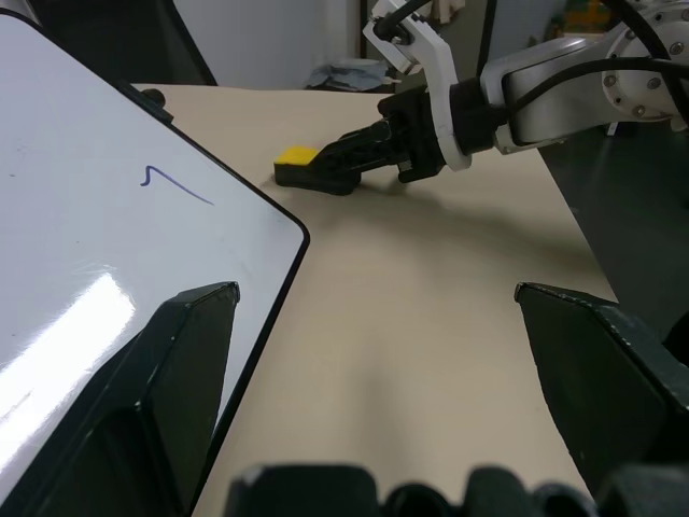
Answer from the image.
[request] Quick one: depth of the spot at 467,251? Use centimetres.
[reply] 29.7 centimetres.
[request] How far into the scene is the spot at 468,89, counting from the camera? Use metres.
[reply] 0.271 metres.
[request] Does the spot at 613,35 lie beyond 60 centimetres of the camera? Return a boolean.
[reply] False
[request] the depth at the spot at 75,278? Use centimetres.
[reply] 13.8 centimetres.
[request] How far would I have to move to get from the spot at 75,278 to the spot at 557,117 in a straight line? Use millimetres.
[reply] 261 millimetres.
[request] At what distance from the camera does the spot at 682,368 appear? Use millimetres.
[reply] 63 millimetres.
